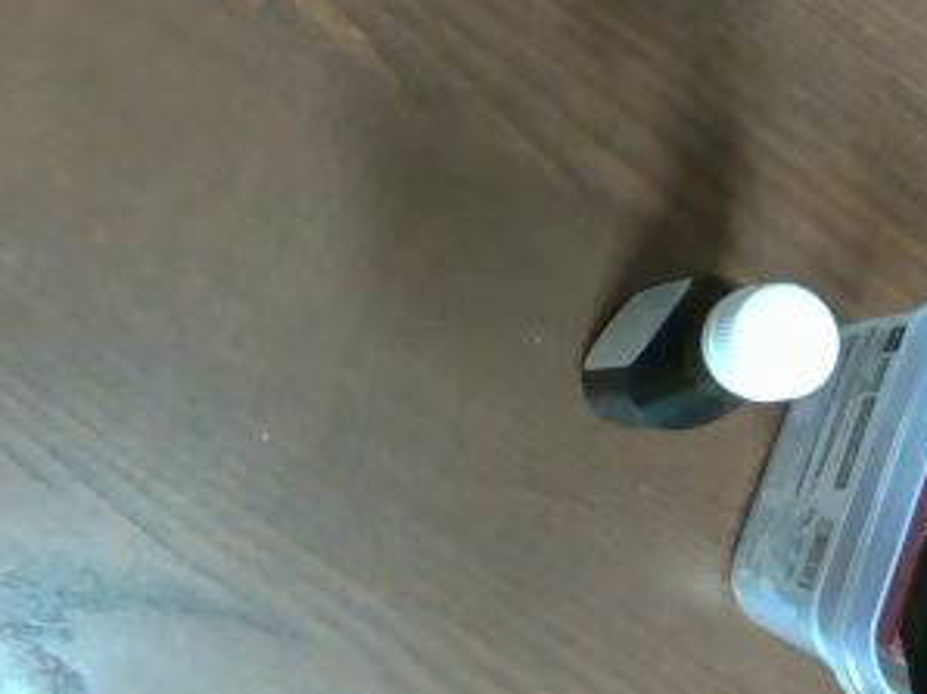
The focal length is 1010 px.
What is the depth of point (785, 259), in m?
0.38
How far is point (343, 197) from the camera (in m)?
0.36
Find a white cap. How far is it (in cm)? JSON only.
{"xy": [773, 325], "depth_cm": 25.7}
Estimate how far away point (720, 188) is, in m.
0.38
